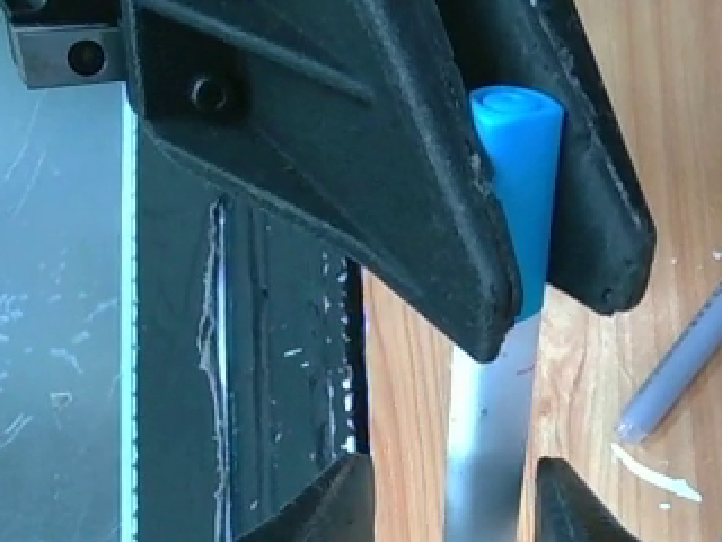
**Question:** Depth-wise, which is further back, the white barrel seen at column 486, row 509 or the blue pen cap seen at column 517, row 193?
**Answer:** The white barrel

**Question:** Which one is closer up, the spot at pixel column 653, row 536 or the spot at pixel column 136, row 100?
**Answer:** The spot at pixel column 136, row 100

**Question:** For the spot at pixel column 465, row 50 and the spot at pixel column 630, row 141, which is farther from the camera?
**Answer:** The spot at pixel column 630, row 141

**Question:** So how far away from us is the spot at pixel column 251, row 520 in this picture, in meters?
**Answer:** 0.359 m

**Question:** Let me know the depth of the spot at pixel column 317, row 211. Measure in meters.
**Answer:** 0.134 m

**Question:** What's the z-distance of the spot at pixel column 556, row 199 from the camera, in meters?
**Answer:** 0.115 m

